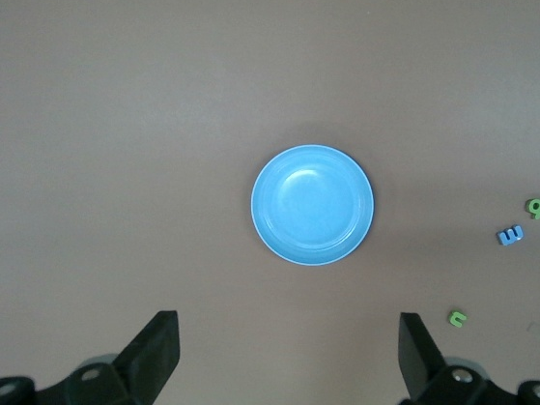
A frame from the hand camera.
> how wide the blue plate located at (313, 205) is? Report lengths in centimeters. Roughly is fine. Write numbers in words.
twenty centimetres
